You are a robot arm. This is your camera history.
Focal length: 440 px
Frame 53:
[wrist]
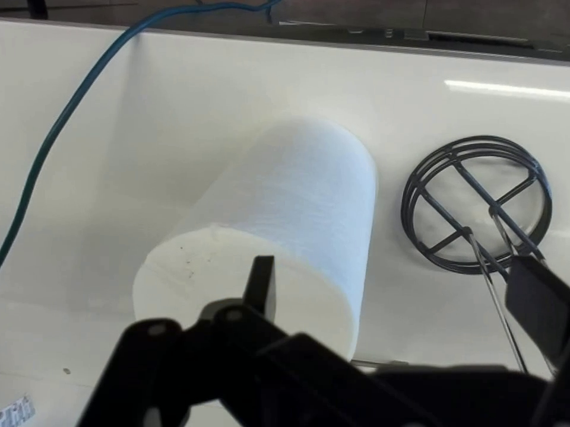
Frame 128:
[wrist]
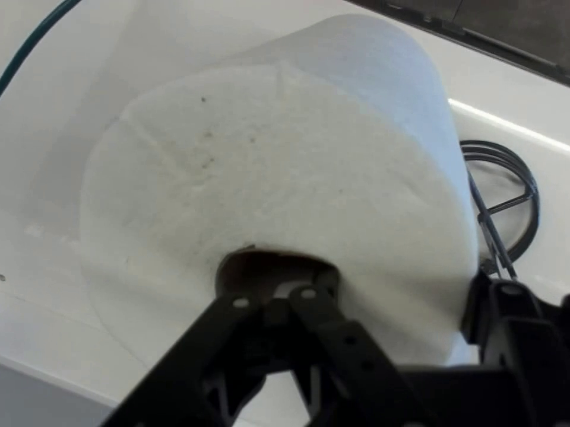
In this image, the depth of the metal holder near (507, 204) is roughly 18.0 inches.
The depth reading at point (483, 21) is 45.9 inches.
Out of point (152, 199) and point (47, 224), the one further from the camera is point (47, 224).
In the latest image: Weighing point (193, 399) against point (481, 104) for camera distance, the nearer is point (193, 399).
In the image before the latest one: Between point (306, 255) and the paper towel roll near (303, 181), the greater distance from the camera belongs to the paper towel roll near (303, 181).
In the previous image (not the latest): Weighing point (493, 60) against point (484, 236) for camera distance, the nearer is point (493, 60).
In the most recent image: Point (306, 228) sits 5.3 inches from the camera.
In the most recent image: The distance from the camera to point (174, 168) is 5.4 inches.
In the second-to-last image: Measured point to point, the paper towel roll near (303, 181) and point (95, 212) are 15.5 inches apart.
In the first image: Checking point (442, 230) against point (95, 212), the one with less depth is point (442, 230).
